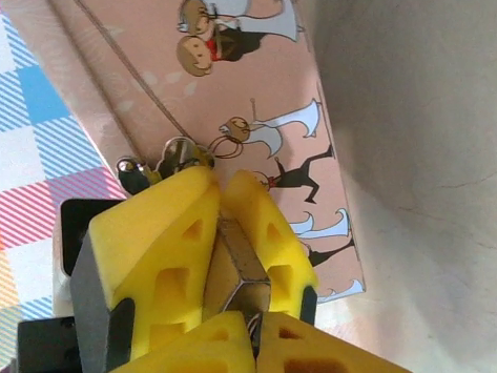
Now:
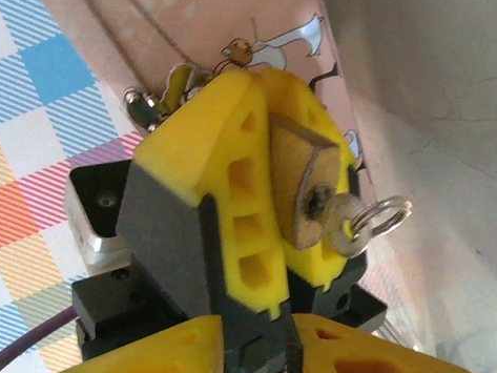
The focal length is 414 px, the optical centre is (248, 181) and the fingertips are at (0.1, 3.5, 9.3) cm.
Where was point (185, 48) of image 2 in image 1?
[183, 123]
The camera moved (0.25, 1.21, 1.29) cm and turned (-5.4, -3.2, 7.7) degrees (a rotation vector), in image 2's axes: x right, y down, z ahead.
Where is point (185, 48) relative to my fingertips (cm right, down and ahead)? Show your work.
In image 1: (183, 123)
Lens distortion: small
Corrected for the turn = (183, 123) rotated by (5.4, 3.2, -7.7) degrees = (196, 91)
Shift in y = 91 - 48 = 43 px
Pixels from centre = 91 - 181 = -90 px
Depth = (focal length · move down - pixels from centre · move ahead) / shift = (414 · 1.21 - (-90) · 1.29) / 43 = (500.94 - (-116.1)) / 43 = 617.04 / 43 = 14.3 cm
Right of the camera = (x - centre x) · depth / focal length = (185 - 248) · 14.3 / 414 = -2.2 cm
Down from the camera = (y - centre y) · depth / focal length = (48 - 181) · 14.3 / 414 = -4.6 cm
From the fingertips = (right, down, depth) - fingertips = (-2.2, -4.6, 14.3) - (0.1, 3.5, 9.3) = (-2.3, -8.1, 5.0) cm
Between the fingers? no
